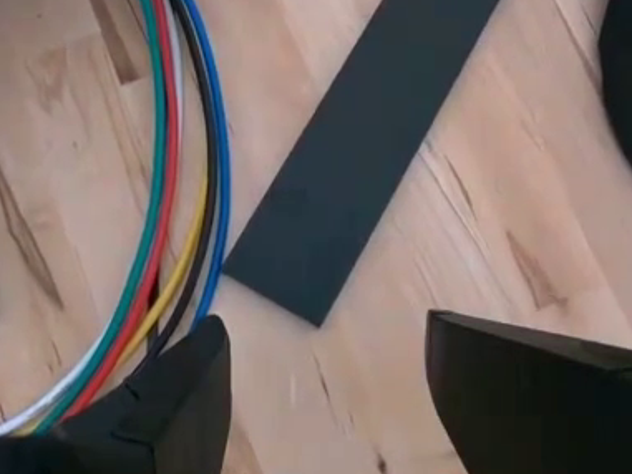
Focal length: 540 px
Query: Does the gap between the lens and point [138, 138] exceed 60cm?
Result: nope
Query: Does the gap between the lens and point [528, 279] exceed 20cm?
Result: yep
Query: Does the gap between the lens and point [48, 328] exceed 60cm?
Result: nope
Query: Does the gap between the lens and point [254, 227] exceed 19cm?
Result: yep
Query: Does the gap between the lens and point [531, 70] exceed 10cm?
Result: yep
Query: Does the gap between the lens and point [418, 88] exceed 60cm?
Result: nope
